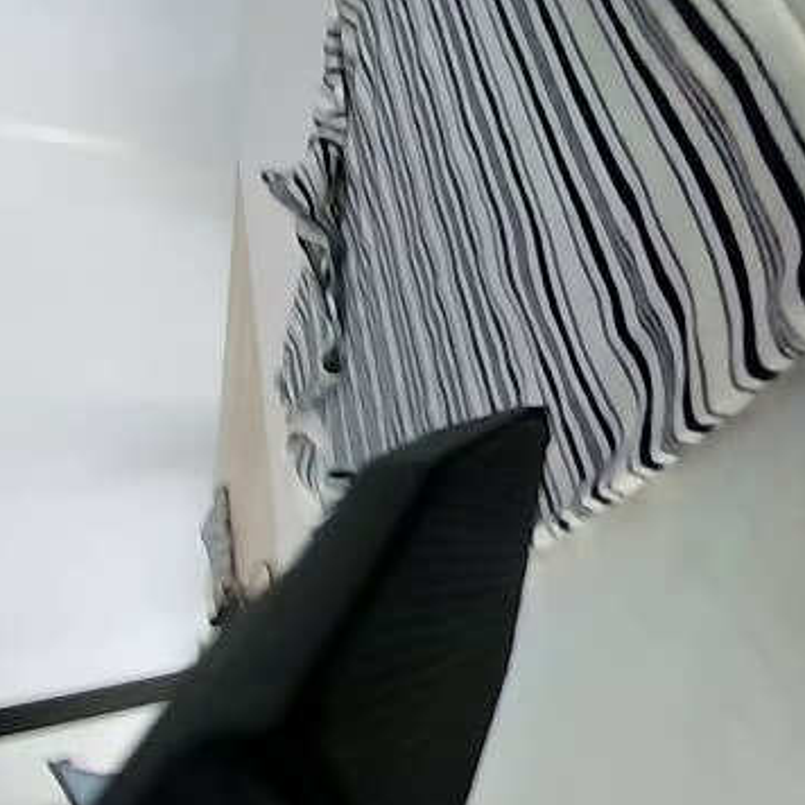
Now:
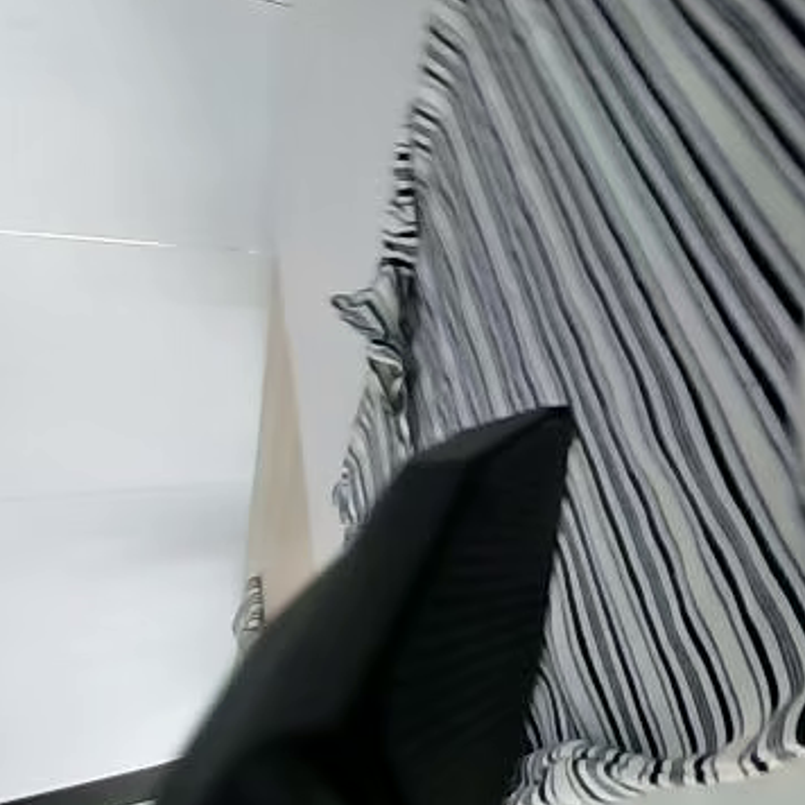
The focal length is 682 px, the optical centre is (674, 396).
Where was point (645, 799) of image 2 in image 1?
hidden
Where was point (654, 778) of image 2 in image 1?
hidden
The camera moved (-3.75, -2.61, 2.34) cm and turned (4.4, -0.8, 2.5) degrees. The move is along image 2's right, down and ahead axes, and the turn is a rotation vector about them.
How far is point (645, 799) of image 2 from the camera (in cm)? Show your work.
Same point in image 1: hidden, so can't triangulate
Depth ≈ 18.3 cm
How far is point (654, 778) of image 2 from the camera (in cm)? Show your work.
Same point in image 1: hidden, so can't triangulate
Depth ≈ 17.9 cm
